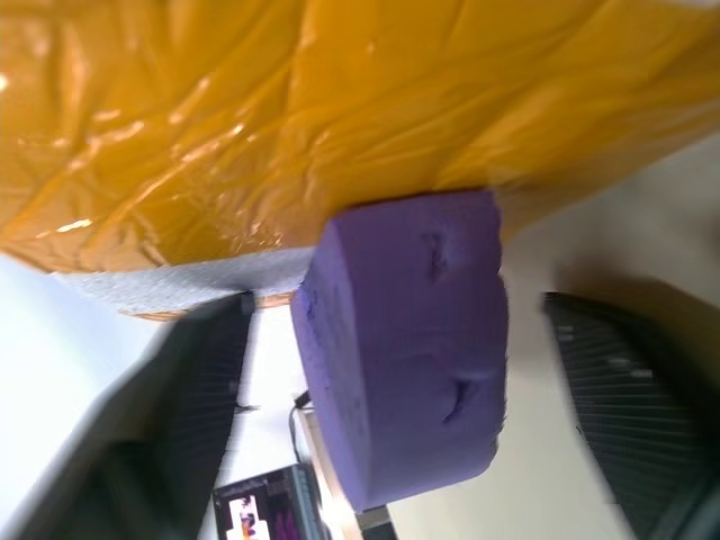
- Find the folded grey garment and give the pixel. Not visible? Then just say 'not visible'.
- not visible
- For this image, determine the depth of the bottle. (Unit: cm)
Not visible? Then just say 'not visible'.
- not visible
